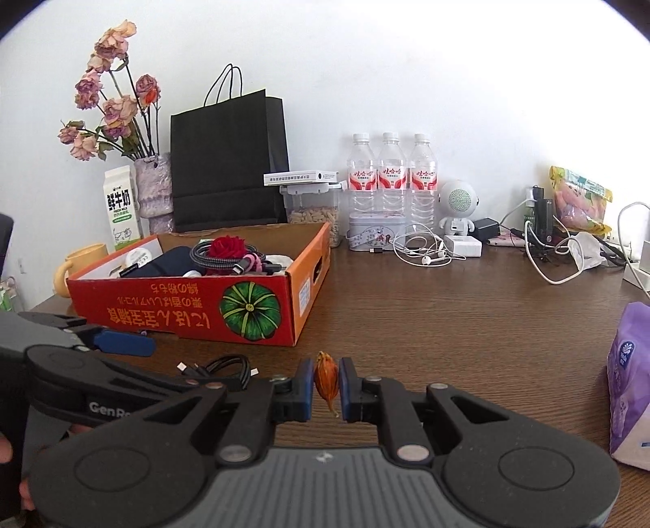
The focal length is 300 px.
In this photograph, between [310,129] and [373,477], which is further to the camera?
[310,129]

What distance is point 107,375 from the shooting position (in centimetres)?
10.1

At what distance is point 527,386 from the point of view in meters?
0.195

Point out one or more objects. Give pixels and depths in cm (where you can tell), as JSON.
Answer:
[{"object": "desk", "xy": [467, 325], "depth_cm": 28.9}, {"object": "cable", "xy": [228, 368]}, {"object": "small dried orange petal", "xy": [326, 376], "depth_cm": 12.7}]

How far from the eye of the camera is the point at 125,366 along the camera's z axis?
119 mm

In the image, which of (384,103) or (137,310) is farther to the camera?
(384,103)

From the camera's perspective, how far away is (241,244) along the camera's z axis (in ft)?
1.139

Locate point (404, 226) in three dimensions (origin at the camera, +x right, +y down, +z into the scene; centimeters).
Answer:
(14.5, -12.3, 53.4)

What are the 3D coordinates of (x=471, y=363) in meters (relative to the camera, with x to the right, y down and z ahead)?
(0.125, 0.060, 0.233)

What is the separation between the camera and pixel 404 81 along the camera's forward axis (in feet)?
1.709

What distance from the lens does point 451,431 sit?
0.065m

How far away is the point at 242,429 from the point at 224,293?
0.684ft

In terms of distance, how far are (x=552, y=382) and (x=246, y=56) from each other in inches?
32.45

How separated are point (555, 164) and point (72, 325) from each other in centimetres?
87.6

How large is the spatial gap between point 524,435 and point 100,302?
0.400 metres

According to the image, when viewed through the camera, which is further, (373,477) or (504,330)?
(504,330)

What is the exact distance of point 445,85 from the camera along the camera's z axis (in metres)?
0.507

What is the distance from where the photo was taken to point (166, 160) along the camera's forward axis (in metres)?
0.578
